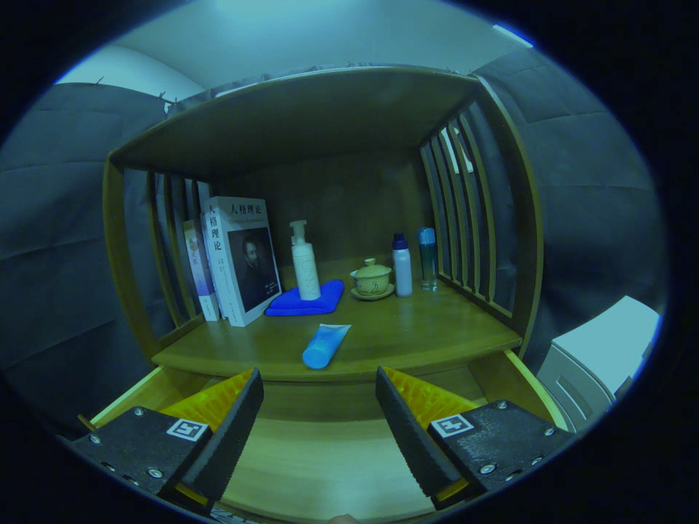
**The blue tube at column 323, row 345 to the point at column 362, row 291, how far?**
0.226 m.

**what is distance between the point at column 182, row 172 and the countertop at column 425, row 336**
0.580 m.

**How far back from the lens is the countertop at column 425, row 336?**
0.303 m.

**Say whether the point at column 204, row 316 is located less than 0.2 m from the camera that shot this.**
No.

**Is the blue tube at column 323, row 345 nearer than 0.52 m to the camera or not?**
Yes.

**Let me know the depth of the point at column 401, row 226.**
0.575 m.

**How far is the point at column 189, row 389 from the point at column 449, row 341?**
0.429 m.

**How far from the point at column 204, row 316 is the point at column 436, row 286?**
0.512 m.

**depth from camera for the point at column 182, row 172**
0.386 m.

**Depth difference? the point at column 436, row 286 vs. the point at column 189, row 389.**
0.206 m.

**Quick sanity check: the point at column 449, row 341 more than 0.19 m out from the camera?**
Yes.

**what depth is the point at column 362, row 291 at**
0.472 m.

